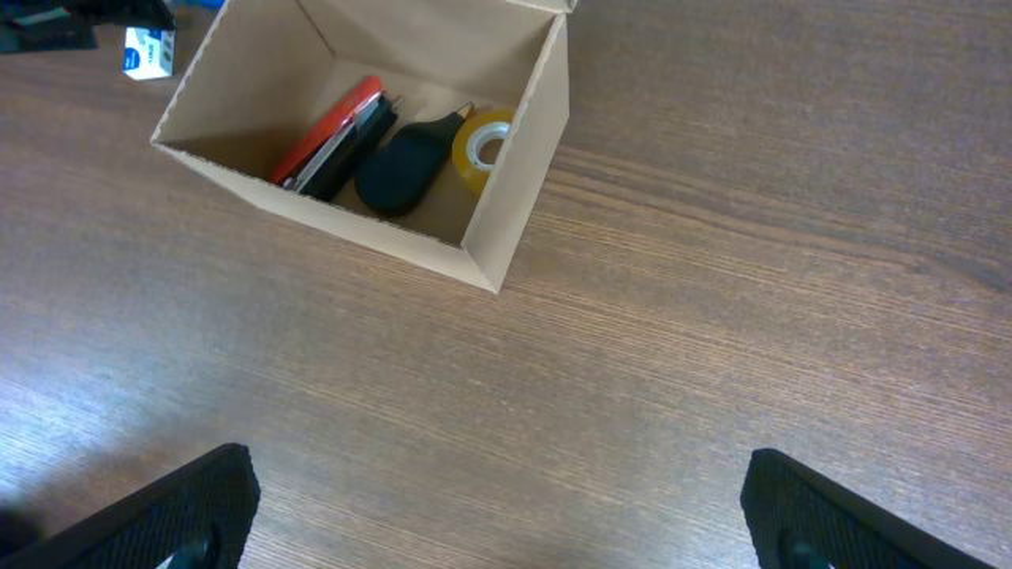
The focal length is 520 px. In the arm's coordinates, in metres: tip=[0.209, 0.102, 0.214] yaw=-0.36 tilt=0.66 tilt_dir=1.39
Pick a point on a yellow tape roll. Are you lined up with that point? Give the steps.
Yellow tape roll: at (486, 127)
Where the gripper would land if lowered straight down: (553, 421)
Gap right in the image ≈ -0.040 m
Gap up in the image ≈ 0.189 m
Image right, in the arm's axes = (cos(yaw), sin(yaw)) = (cos(-0.36), sin(-0.36)) = (0.936, -0.352)
Image up, in the arm's axes = (-sin(yaw), cos(yaw)) = (0.352, 0.936)
Move = gap right * image right + gap up * image up = -0.040 * (0.936, -0.352) + 0.189 * (0.352, 0.936) = (0.029, 0.191) m
Target = tip + move = (0.209, 0.102) + (0.029, 0.191) = (0.238, 0.293) m
Length of the move = sqrt(0.029^2 + 0.191^2) = 0.193 m
Lined up (within 0.02 m)? 0.193 >= 0.02, so no
